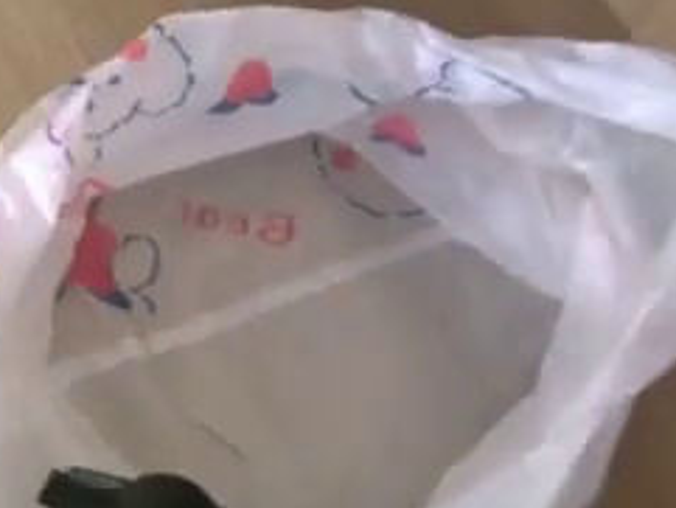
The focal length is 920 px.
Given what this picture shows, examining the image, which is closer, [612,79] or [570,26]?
[612,79]

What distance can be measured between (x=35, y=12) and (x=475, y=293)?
0.780 feet

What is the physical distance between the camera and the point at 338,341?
0.383m

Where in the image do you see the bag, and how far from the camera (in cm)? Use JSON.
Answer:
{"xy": [553, 181], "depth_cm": 38.9}

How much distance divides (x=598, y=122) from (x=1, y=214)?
22.0 cm

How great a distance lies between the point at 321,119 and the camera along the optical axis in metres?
0.388

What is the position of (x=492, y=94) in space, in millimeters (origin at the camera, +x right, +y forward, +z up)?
(60, 371, 62)

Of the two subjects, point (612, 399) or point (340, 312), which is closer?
point (612, 399)

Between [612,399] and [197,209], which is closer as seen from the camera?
[612,399]

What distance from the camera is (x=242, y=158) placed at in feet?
1.343

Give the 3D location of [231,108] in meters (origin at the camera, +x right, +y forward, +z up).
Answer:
(-0.043, 0.367, 0.057)

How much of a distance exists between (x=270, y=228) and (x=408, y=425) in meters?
0.103

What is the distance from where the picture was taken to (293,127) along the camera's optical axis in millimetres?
385

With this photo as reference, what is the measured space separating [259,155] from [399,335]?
4.00 inches

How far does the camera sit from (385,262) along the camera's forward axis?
1.327ft

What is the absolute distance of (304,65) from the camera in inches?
14.75

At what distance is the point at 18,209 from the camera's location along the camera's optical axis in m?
0.299

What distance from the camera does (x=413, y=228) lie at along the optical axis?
1.360 feet
